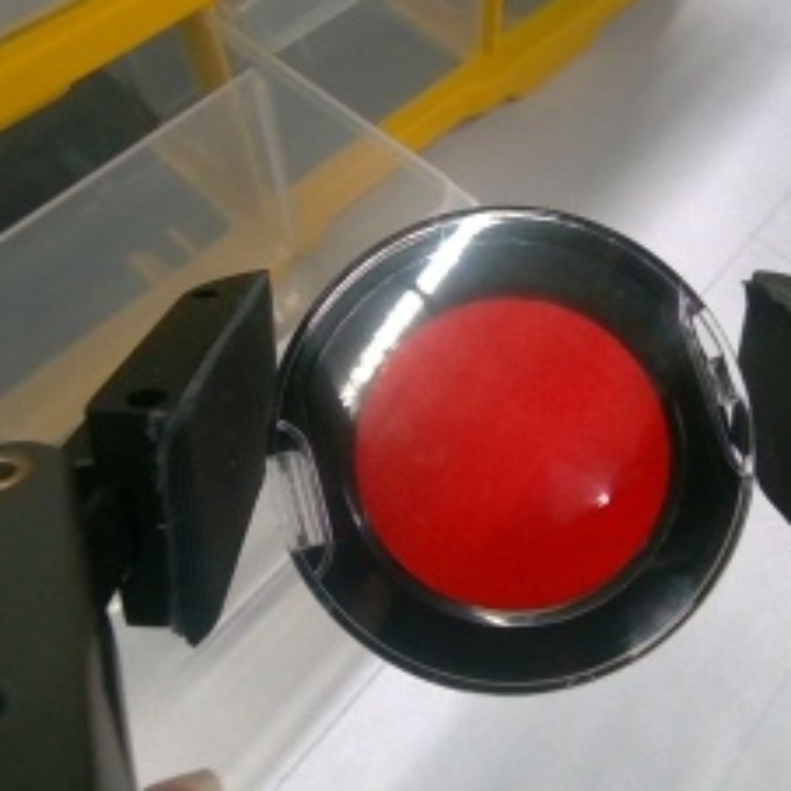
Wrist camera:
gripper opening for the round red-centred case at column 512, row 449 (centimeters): 5.4
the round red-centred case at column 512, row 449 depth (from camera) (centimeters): 8.8
